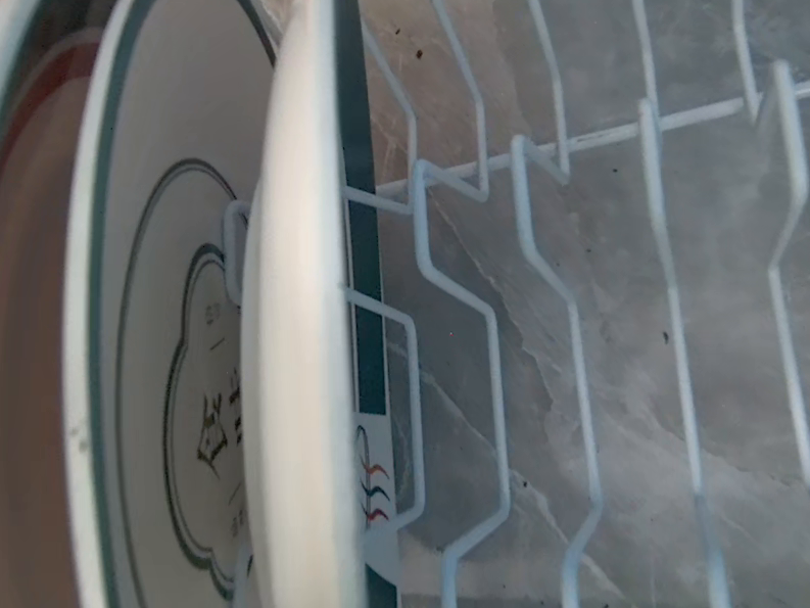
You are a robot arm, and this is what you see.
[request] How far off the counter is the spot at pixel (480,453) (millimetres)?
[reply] 0
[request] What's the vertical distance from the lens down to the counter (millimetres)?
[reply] 225
